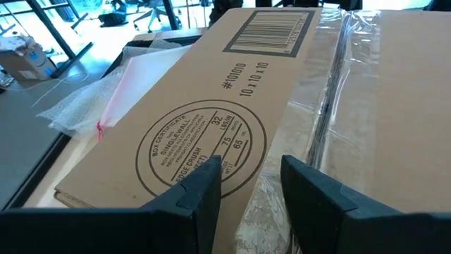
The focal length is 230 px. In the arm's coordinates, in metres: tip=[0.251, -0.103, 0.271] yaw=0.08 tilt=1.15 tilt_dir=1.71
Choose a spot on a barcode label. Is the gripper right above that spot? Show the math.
Barcode label: pixel (270, 35)
Going straight down, the gripper lands at: (249, 181)
Error right in the picture ≈ 0.031 m
Error up in the picture ≈ 0.157 m
Picture right, in the arm's axes = (cos(yaw), sin(yaw)) = (cos(0.08), sin(0.08)) = (0.997, 0.080)
Picture up, in the arm's axes = (-sin(yaw), cos(yaw)) = (-0.080, 0.997)
Move = error right × picture right + error up × picture up = 0.031 × (0.997, 0.080) + 0.157 × (-0.080, 0.997) = (0.018, 0.159) m
New position = tip + move = (0.251, -0.103) + (0.018, 0.159) = (0.269, 0.056) m
Length of the move = √(0.018² + 0.159²) = 0.160 m
Lined up (within 0.02 m)? 0.160 ≥ 0.02, so no
